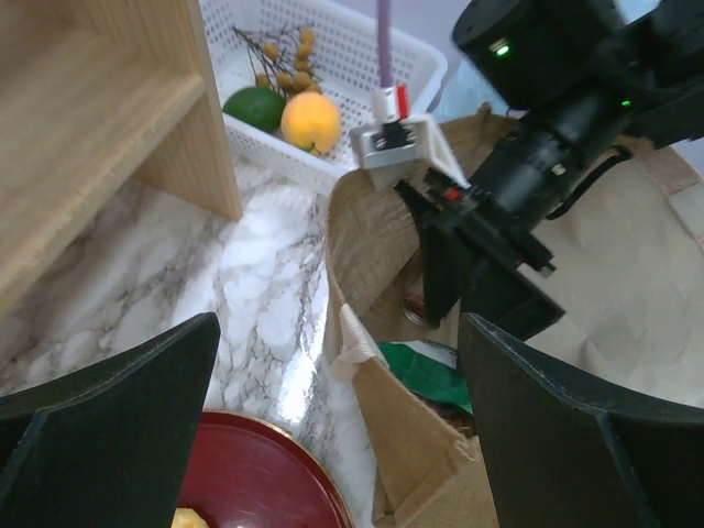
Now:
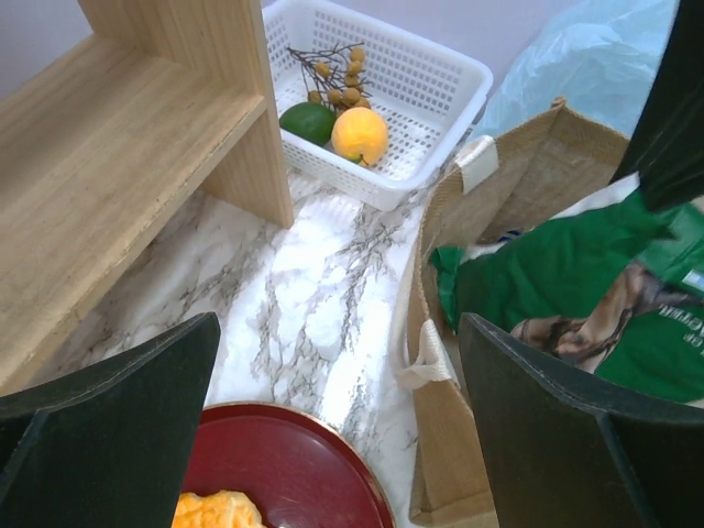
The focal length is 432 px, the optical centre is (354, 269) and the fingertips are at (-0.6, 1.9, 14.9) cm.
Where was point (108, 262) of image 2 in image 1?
[18, 265]
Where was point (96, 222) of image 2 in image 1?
[4, 219]
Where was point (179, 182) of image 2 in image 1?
[104, 172]
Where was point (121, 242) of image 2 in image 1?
[34, 242]
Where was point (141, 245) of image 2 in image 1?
[59, 245]
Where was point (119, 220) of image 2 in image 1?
[32, 216]
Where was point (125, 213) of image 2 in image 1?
[40, 208]
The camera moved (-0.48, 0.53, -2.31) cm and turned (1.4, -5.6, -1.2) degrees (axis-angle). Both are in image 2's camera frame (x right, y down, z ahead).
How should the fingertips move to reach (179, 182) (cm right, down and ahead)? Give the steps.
In image 1: (104, 172)
Lens distortion: small, but the point shifts too little to triangulate reliably
Depth by eye ≈ 33.5 cm
Right of the camera = (x - centre x) · depth / focal length = (179 - 354) · 33.5 / 432 = -13.6 cm
Down from the camera = (y - centre y) · depth / focal length = (182 - 269) · 33.5 / 432 = -6.7 cm
From the fingertips = (right, down, depth) - fingertips = (-13.6, -6.7, 33.5) - (-0.6, 1.9, 14.9) = (-13.0, -8.6, 18.6) cm
If I closed now, would that point be between the fingertips? no
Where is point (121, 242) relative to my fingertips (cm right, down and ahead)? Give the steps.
In image 1: (34, 242)
Lens distortion: small, but the point shifts too little to triangulate reliably
Depth by eye ≈ 30.8 cm
Right of the camera ≈ -16.8 cm
Down from the camera ≈ -1.9 cm
From the fingertips = (right, down, depth) - fingertips = (-16.8, -1.9, 30.8) - (-0.6, 1.9, 14.9) = (-16.2, -3.8, 15.9) cm
If I closed now, would that point be between the fingertips? no
